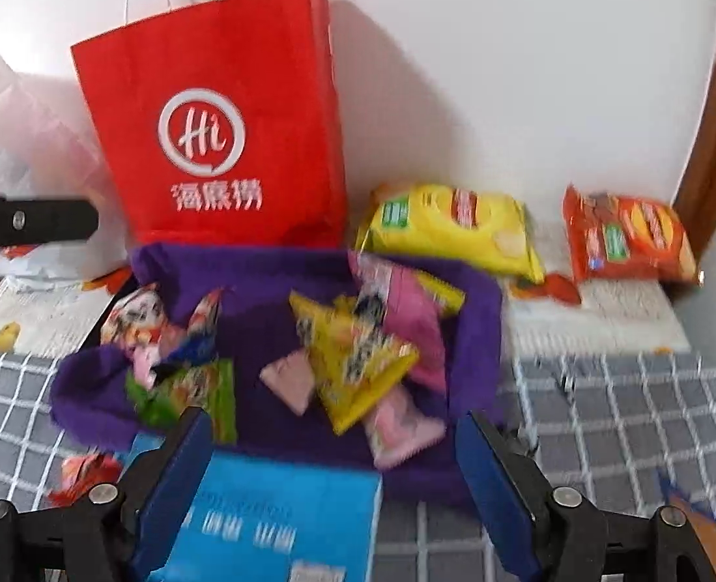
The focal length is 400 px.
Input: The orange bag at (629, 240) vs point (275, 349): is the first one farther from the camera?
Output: yes
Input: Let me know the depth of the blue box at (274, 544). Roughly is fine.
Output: around 17cm
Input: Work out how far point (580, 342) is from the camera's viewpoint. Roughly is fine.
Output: around 33cm
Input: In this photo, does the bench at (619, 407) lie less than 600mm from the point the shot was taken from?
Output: yes
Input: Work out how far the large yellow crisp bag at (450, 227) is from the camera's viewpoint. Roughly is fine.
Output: around 39cm
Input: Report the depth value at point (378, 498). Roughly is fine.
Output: around 19cm
